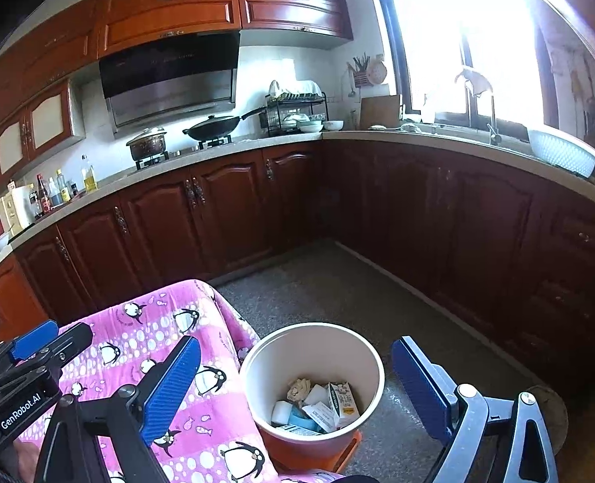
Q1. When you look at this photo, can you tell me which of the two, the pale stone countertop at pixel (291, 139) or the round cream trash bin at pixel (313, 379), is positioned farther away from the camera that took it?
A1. pale stone countertop

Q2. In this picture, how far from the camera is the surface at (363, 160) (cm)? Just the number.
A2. 120.9

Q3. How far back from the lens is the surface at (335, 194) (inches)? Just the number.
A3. 59.9

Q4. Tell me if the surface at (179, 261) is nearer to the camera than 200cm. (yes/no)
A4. Yes

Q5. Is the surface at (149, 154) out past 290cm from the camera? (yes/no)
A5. No

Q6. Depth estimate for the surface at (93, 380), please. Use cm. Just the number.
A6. 29.1

